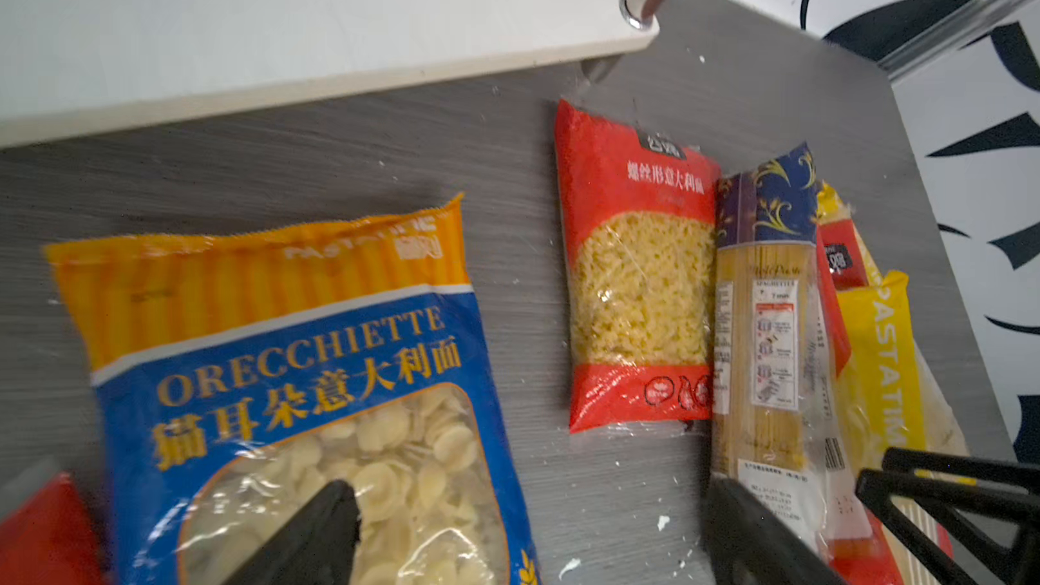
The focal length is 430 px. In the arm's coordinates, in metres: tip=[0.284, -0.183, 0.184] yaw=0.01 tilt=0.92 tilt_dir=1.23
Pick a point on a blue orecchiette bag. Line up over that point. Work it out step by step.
Blue orecchiette bag: pixel (294, 360)
Where the gripper would land: (415, 474)
Gap right in the image: about -0.057 m
Gap up in the image: about 0.044 m
Image right, in the arm's axes = (cos(yaw), sin(yaw)) = (cos(0.01), sin(0.01)) = (1.000, 0.010)
Image up, in the arm's axes = (-sin(yaw), cos(yaw)) = (-0.010, 1.000)
Move = gap right * image right + gap up * image up = -0.057 * (1.000, 0.010) + 0.044 * (-0.010, 1.000) = (-0.057, 0.043) m
Target = tip + move = (0.284, -0.183) + (-0.057, 0.043) = (0.227, -0.140) m
Distance to move = sqrt((-0.057)^2 + 0.043^2) = 0.071 m
Lined up already (within 0.02 m)? 0.071 >= 0.02, so no
